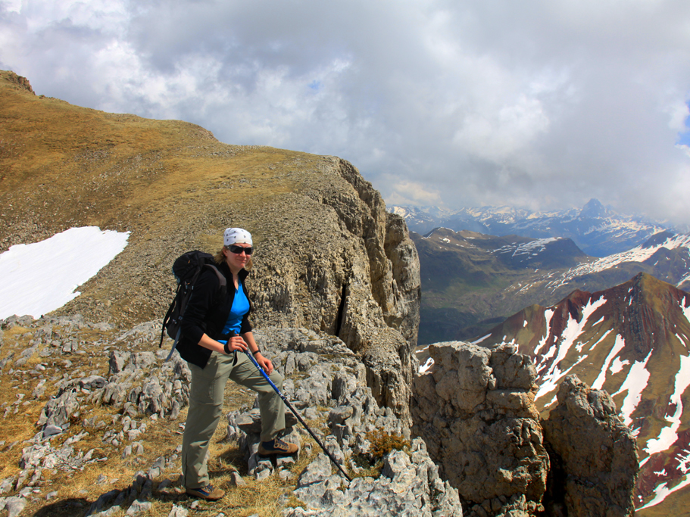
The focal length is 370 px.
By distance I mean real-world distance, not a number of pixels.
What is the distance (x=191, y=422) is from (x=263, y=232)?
2698 cm

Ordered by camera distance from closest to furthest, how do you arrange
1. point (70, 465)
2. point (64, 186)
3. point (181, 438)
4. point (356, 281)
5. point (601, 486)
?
point (70, 465) < point (181, 438) < point (601, 486) < point (356, 281) < point (64, 186)

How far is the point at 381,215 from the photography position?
5107 centimetres

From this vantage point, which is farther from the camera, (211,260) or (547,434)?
(547,434)

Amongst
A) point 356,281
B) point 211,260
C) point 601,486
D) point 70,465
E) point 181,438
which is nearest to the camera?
point 211,260

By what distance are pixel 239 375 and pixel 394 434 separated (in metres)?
5.68

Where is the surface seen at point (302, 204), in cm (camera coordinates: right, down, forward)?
(-433, -544, 3733)

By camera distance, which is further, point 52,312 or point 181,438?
point 52,312

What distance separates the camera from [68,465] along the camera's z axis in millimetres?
9448

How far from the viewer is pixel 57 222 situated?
144 feet

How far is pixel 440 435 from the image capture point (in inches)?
965

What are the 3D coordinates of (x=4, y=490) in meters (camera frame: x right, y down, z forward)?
(-7.97, 5.42, 8.52)

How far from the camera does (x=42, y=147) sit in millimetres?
59954

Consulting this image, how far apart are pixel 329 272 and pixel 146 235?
63.3 feet

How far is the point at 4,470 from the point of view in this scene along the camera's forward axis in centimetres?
936

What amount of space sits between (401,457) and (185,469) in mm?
5309

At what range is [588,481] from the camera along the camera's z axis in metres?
20.9

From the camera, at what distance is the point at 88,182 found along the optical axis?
5140 cm

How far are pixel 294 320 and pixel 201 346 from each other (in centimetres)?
2244

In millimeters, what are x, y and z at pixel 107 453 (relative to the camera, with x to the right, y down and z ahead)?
(-6616, 5420, 10193)

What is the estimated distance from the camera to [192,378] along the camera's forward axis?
7103 mm

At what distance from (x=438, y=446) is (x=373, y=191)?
3301 cm

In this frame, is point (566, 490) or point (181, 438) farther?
point (566, 490)
